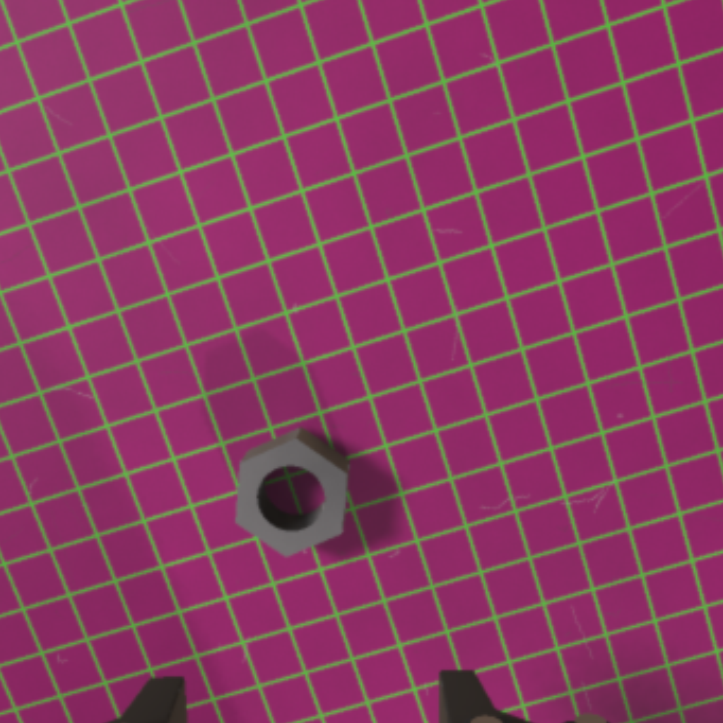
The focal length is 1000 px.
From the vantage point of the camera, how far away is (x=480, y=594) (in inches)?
9.91

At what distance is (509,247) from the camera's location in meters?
0.24

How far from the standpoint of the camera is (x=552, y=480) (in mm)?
247

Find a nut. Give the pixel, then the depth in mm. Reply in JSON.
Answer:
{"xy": [276, 520], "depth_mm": 242}

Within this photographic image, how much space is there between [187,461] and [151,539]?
2.3 centimetres

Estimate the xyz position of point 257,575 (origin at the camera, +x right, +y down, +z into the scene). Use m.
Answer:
(-0.027, 0.055, 0.253)

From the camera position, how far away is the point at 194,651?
0.843ft

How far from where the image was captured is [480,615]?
0.25 metres

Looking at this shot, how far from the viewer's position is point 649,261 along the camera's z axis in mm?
238

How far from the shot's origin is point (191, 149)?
0.24 m

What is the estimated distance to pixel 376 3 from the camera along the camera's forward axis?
0.23 metres

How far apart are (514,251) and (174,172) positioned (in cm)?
8.2

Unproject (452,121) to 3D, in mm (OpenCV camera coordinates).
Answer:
(21, -55, 236)

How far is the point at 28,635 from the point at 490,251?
15.5 cm
